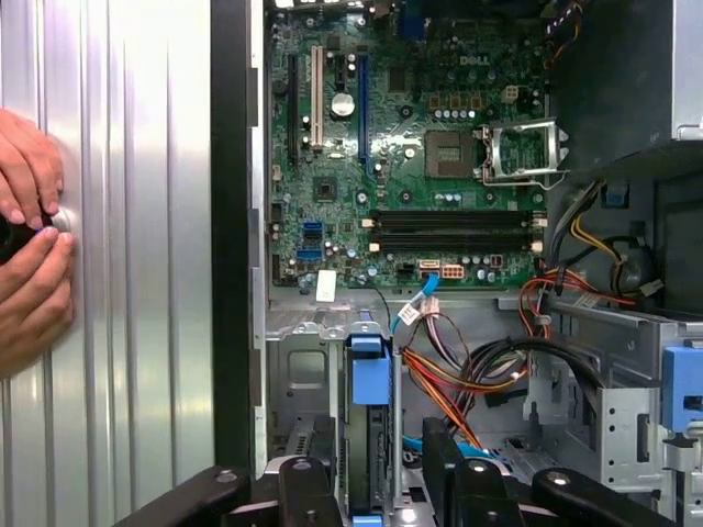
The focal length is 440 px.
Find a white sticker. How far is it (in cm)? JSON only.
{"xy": [325, 277], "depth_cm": 33.1}
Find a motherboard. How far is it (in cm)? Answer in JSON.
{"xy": [385, 96], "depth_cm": 38.3}
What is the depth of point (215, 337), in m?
0.231
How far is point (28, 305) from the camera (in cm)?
36.3
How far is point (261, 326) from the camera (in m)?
0.237
